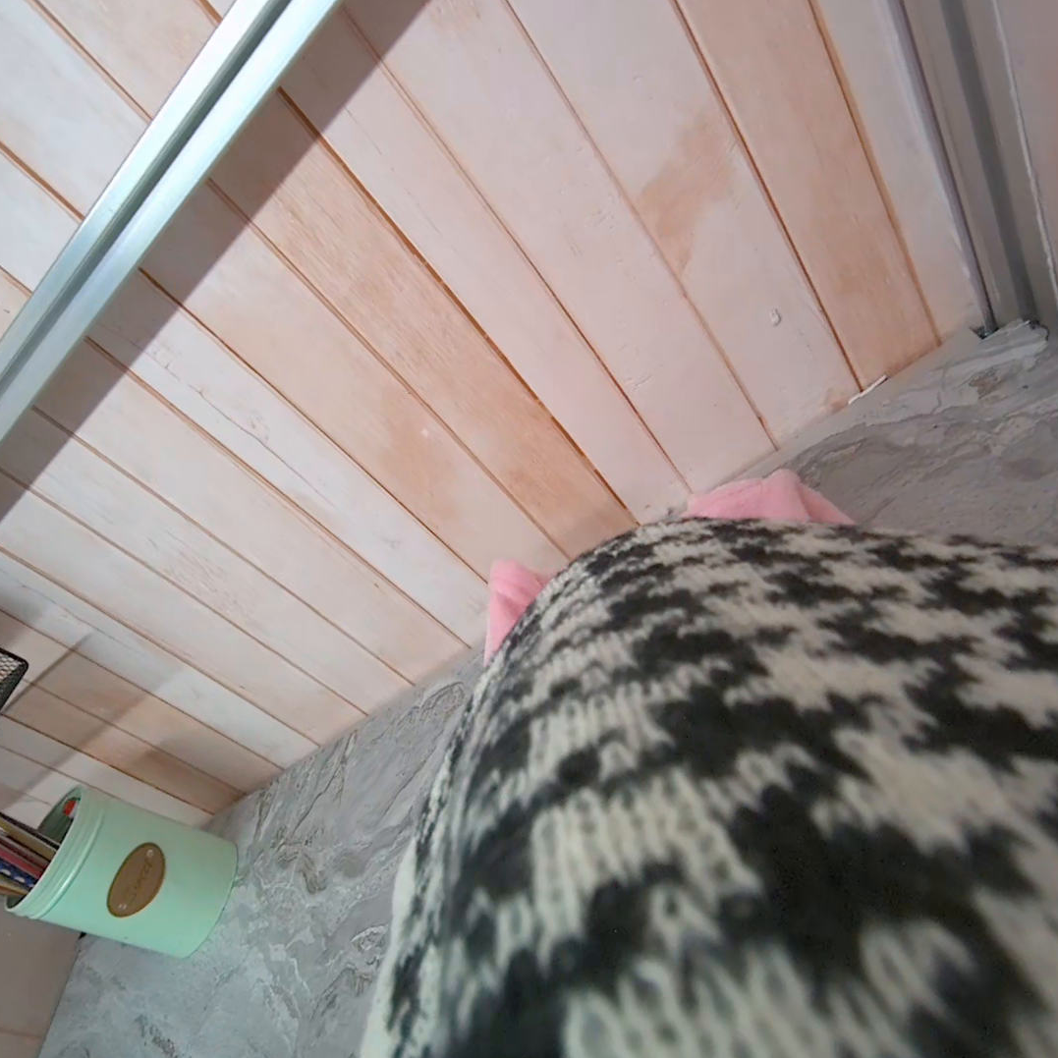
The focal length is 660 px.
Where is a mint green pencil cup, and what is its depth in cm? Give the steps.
Pixel: (136, 881)
Edge pixels: (57, 852), (219, 914)
Apparent size = sqrt((219 - 57)^2 + (914 - 852)^2) = 173 px
True size ≈ 14.6 cm
Depth = focal length * true size / apparent size = 660 * 14.6 / 173 = 55.7 cm
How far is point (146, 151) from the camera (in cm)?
33.1
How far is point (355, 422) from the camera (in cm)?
46.9
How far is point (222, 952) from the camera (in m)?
0.604
